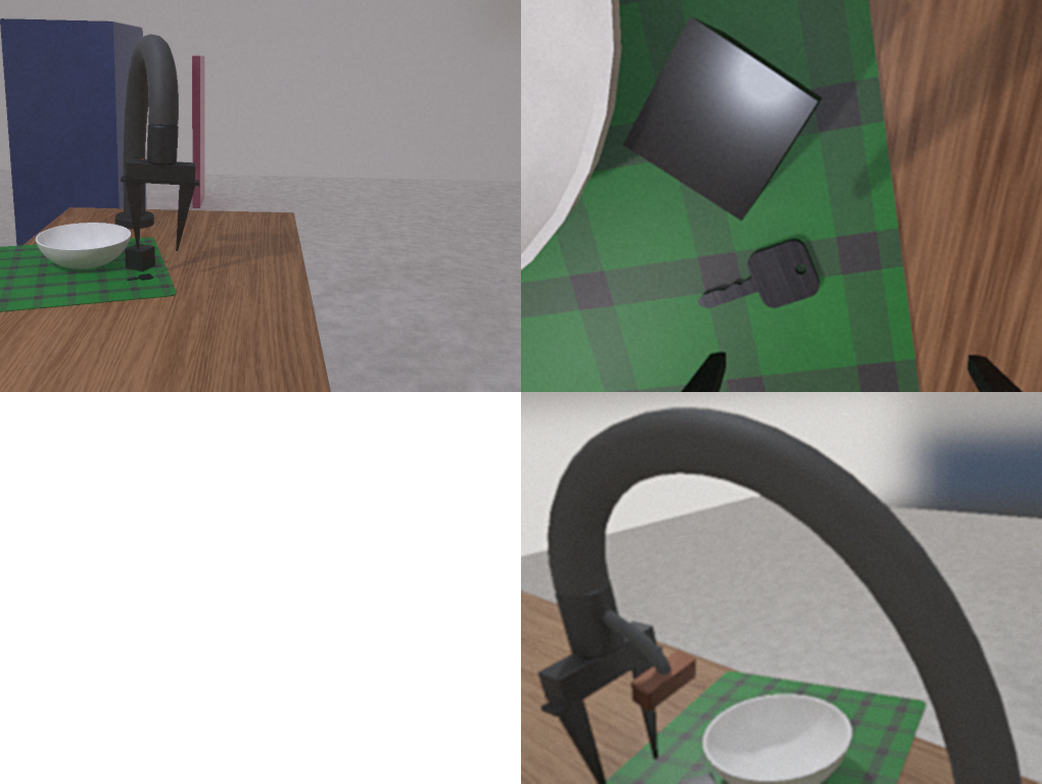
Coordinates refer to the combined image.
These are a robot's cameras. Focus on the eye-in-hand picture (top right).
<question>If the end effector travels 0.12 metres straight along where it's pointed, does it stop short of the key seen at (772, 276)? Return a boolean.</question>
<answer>False</answer>
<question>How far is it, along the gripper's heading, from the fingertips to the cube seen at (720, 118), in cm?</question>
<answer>1.7 centimetres</answer>
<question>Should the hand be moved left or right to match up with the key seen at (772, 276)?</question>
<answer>Left</answer>
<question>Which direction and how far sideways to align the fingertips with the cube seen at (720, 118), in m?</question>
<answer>Left: 0.034 metres</answer>
